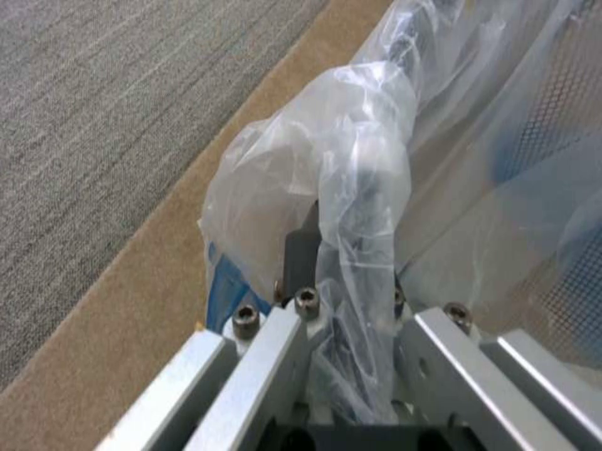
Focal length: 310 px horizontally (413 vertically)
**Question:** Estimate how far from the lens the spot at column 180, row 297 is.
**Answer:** 451 millimetres

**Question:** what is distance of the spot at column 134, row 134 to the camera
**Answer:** 540 millimetres

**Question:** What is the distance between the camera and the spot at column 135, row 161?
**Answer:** 521 millimetres

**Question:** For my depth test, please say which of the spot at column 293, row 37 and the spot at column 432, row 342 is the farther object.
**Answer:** The spot at column 293, row 37

